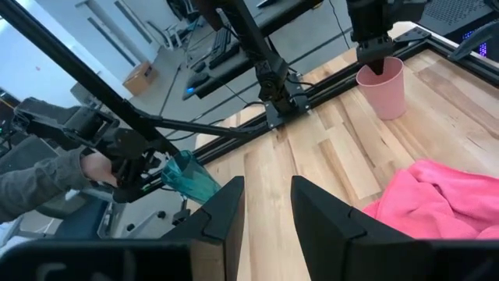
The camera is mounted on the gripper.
finger-to-small pink cup at [382, 88] gap: 0.445 m.
the pink cloth at [437, 203] in-plane fingertip correction: 0.259 m to the right; 0.149 m down.
the pink cloth at [437, 203] along-axis offset from the gripper tips: 0.207 m.
